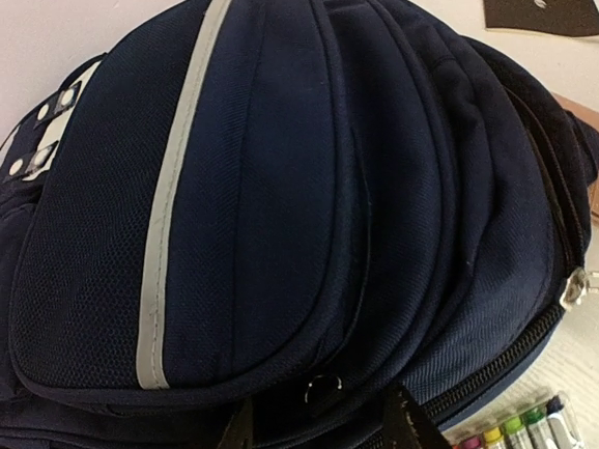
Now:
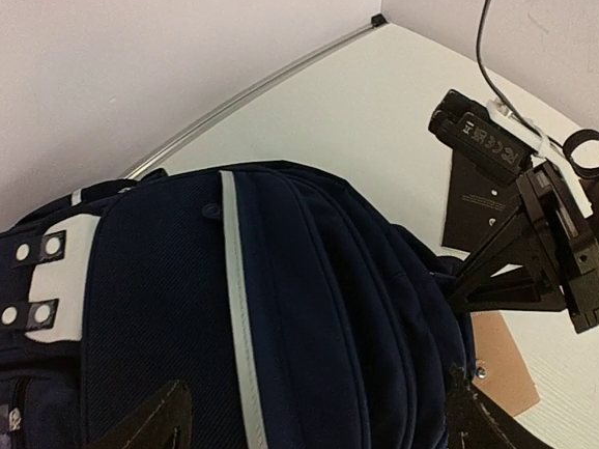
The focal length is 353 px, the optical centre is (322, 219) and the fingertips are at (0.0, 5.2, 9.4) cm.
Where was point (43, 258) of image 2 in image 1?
[57, 111]
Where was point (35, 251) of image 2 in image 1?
[53, 107]
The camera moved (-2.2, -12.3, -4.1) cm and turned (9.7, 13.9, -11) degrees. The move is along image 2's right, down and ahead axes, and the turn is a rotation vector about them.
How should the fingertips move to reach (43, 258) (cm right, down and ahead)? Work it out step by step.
In image 1: (57, 111)
Lens distortion: too large to triangulate
Depth ≈ 21.2 cm
Right of the camera ≈ -21.6 cm
Down from the camera ≈ 3.0 cm
Offset = (right, down, depth) - fingertips = (-21.6, 3.0, 21.2) - (0.0, 5.2, 9.4) = (-21.6, -2.2, 11.8) cm
Between the fingers? no
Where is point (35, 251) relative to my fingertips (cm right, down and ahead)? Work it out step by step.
In image 1: (53, 107)
Lens distortion: too large to triangulate
Depth ≈ 21.6 cm
Right of the camera ≈ -22.9 cm
Down from the camera ≈ 2.5 cm
Offset = (right, down, depth) - fingertips = (-22.9, 2.5, 21.6) - (0.0, 5.2, 9.4) = (-22.9, -2.7, 12.2) cm
Between the fingers? no
